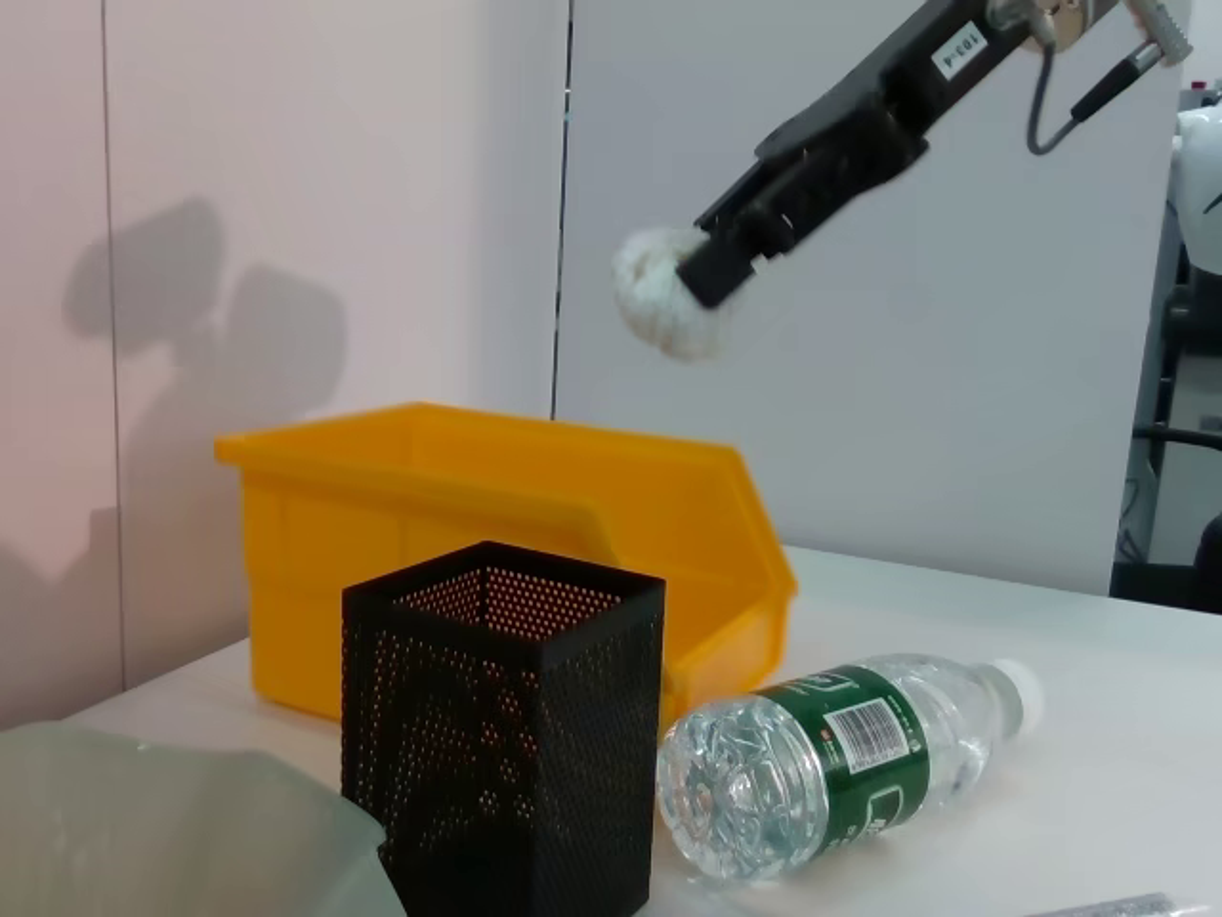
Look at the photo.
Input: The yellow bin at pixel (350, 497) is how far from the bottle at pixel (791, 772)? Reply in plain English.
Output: Looks like 20.3cm.
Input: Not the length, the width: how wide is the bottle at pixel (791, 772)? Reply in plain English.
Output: It's about 5.4cm across.
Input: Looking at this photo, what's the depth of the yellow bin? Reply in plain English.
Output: It's about 46.3cm away.
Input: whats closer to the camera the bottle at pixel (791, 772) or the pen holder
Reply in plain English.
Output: It looks like the pen holder is nearer.
